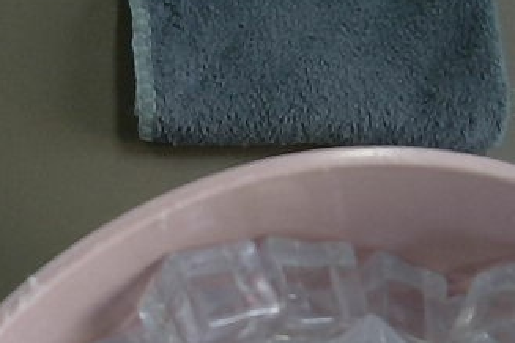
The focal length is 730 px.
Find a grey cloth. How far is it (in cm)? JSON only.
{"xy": [295, 22], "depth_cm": 23.7}
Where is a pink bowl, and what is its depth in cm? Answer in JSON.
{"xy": [443, 210], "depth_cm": 15.4}
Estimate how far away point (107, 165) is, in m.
0.230
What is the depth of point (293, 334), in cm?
16.9
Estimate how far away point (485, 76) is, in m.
0.238
